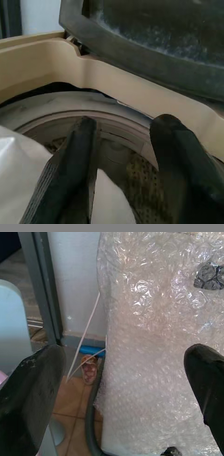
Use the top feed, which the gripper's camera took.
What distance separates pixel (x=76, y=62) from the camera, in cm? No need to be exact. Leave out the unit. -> 38
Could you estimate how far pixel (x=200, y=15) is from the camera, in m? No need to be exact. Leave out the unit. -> 0.28
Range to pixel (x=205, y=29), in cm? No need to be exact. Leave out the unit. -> 29
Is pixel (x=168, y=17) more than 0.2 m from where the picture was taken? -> Yes.
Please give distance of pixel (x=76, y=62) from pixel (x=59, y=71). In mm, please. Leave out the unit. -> 51
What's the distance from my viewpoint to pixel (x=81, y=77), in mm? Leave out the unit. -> 393
